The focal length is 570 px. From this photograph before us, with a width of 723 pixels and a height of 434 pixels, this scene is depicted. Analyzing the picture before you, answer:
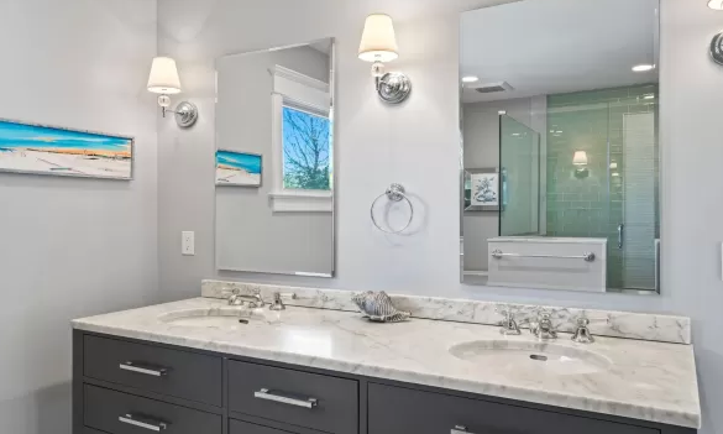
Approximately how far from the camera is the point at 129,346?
1.91m

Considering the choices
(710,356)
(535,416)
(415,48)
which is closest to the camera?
(535,416)

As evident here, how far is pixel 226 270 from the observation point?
2582 mm

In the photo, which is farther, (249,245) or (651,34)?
(249,245)

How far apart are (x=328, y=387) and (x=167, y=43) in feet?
6.47

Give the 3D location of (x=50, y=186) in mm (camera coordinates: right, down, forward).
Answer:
(-1259, -126, 2324)

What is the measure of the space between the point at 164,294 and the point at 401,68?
158 centimetres

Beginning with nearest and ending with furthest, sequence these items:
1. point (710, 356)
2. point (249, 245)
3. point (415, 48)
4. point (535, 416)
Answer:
point (535, 416)
point (710, 356)
point (415, 48)
point (249, 245)

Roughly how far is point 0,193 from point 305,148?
45.4 inches

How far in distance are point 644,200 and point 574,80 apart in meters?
0.44

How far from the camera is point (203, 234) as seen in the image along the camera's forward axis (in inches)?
104

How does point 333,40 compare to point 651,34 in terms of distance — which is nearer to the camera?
point 651,34

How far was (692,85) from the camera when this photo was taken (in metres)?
1.66

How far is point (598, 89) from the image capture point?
1.78m

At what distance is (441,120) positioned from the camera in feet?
6.72

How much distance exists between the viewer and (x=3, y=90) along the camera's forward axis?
7.07ft

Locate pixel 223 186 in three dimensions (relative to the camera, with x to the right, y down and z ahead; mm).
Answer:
(-626, -141, 2588)

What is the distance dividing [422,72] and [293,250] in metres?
0.90

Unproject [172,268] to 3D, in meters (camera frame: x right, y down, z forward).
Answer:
(-0.91, 0.25, 2.75)

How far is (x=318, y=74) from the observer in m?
2.31

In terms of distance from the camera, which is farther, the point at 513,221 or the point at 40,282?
the point at 40,282

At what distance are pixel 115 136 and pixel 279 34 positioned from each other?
876 millimetres

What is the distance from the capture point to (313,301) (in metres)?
2.32
